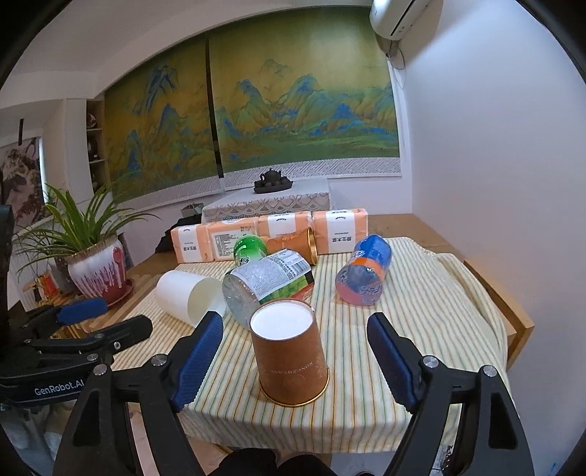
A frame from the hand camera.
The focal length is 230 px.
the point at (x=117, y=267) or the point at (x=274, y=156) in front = The point at (x=117, y=267).
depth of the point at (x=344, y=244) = 46 cm.
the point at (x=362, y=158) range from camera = 165 cm.
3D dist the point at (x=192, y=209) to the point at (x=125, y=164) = 115 cm.
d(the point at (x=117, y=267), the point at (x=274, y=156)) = 158 cm.
